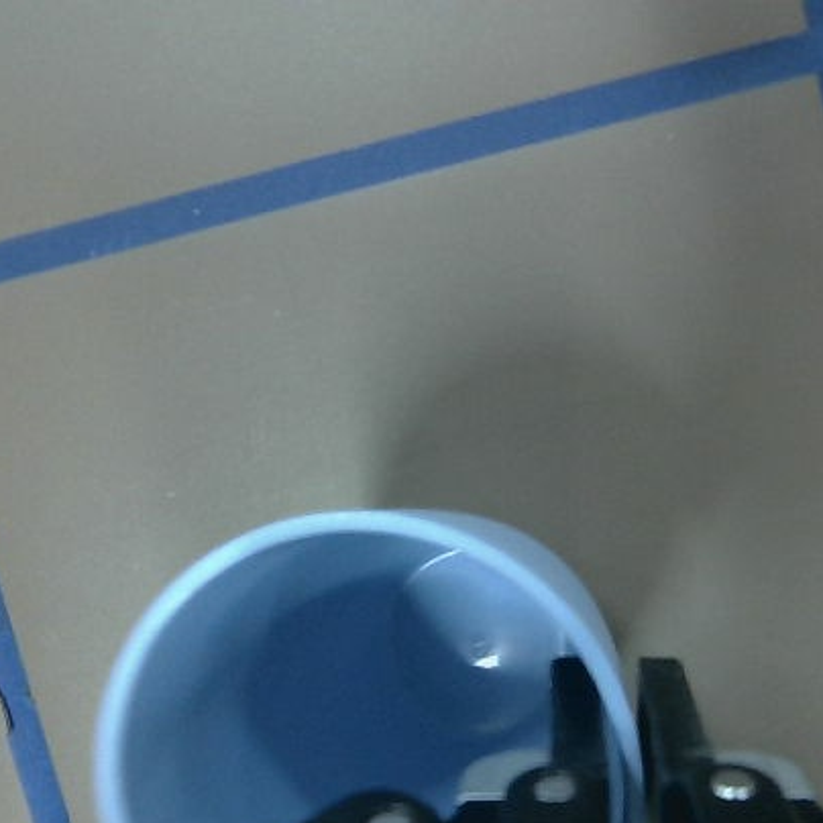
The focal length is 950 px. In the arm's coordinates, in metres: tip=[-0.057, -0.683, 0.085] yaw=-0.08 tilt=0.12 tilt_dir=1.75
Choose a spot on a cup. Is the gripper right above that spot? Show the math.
Cup: pixel (337, 656)
Going straight down, the gripper lands at: (619, 716)
Error right in the image ≈ -0.062 m
Error up in the image ≈ -0.003 m
Image right, in the arm's axes = (cos(yaw), sin(yaw)) = (cos(-0.08), sin(-0.08)) = (0.997, -0.080)
Image up, in the arm's axes = (-sin(yaw), cos(yaw)) = (0.080, 0.997)
Move = error right · image right + error up · image up = -0.062 · (0.997, -0.080) + (-0.003) · (0.080, 0.997) = (-0.062, 0.002) m
Goal = tip + move = (-0.057, -0.683) + (-0.062, 0.002) = (-0.119, -0.681) m
Distance to move = √((-0.062)² + 0.002²) = 0.062 m
Lined up (within 0.02 m)? 0.062 ≥ 0.02, so no
